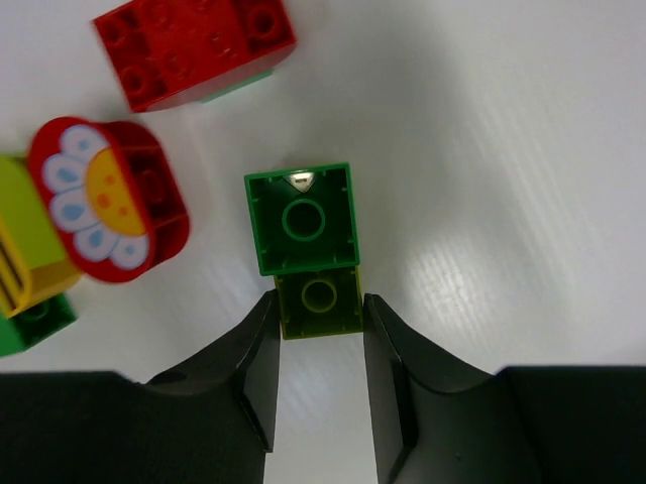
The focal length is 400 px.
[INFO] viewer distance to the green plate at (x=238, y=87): 6.2 in
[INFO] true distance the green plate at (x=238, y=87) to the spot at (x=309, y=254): 3.0 in
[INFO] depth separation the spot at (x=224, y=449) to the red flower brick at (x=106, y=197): 3.1 in
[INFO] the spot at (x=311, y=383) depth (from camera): 7.4 in
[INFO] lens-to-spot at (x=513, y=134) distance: 6.0 in
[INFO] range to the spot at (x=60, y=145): 5.5 in
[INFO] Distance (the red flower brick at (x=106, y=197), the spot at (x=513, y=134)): 6.1 in
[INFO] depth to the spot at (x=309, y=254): 5.2 in
